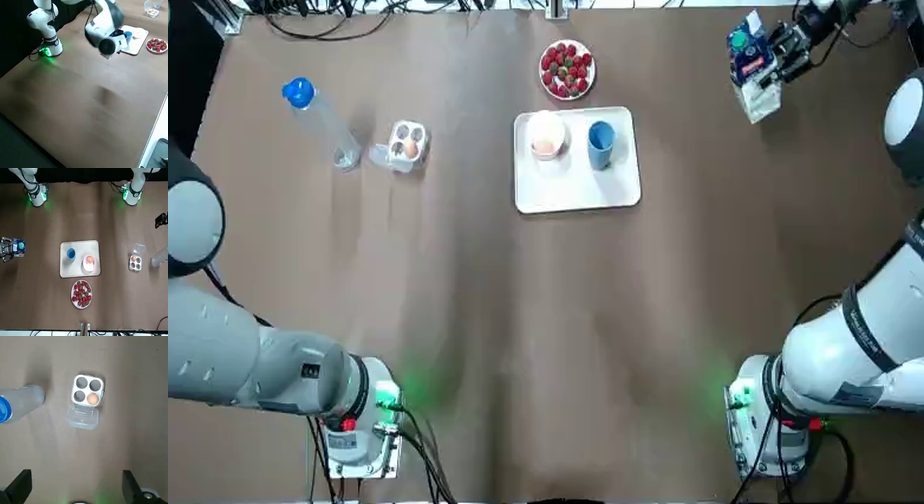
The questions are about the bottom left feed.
<question>from the fingertips, is the egg box at <87, 391> under 60 cm away
Reply YES or NO.</question>
<answer>YES</answer>
